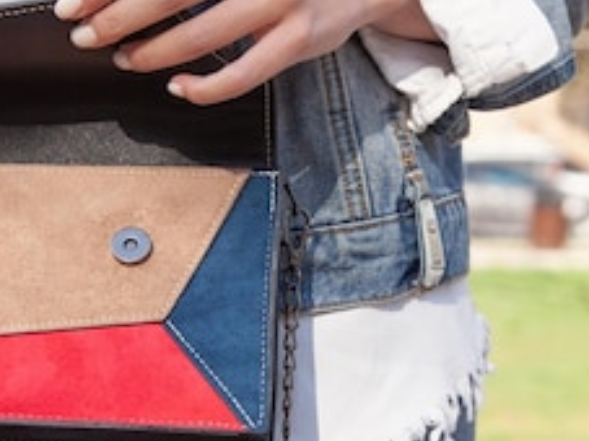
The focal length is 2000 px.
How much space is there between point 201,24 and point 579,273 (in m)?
21.9

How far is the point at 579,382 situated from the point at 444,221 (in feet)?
38.6

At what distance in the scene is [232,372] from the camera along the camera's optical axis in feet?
4.16

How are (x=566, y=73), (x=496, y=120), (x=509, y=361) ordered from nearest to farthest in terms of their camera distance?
(x=566, y=73) → (x=509, y=361) → (x=496, y=120)

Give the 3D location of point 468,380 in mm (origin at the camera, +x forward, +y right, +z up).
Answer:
(1478, 129, -118)

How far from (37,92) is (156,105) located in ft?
0.26

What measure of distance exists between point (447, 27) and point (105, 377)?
1.16 ft

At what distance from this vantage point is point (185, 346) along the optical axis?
1277mm

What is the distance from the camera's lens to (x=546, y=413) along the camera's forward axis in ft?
37.8

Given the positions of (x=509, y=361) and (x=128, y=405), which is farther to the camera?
(x=509, y=361)

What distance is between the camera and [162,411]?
4.13 ft

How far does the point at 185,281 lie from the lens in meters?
1.30

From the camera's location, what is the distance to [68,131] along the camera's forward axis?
134 centimetres

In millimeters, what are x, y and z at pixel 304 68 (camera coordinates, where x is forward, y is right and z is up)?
(1409, 7, 107)

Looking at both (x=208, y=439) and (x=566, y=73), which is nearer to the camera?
(x=208, y=439)

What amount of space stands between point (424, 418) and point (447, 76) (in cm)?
25

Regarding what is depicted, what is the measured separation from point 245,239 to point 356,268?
0.12m

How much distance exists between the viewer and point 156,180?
133 centimetres

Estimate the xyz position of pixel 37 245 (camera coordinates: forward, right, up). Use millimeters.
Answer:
(1315, -168, -16)

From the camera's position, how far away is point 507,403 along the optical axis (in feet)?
39.3

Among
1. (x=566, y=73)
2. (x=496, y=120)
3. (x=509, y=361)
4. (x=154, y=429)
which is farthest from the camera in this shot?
(x=496, y=120)

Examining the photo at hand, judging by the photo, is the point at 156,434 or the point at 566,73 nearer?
the point at 156,434

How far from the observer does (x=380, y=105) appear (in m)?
1.44
